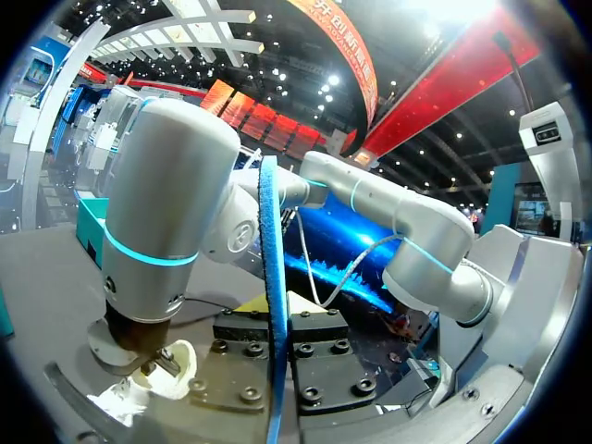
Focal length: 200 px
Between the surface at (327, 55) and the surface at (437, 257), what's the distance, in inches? Roughly 197.4 inches.
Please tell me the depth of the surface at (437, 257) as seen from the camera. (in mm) Roughly 239 millimetres.
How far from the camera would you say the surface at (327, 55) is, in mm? Roughly 3291 millimetres.
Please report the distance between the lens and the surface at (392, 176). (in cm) Roughly 695.6 centimetres.
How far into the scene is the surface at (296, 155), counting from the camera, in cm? Roughly 649.3 centimetres.
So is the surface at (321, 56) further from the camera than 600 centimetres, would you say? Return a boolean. False
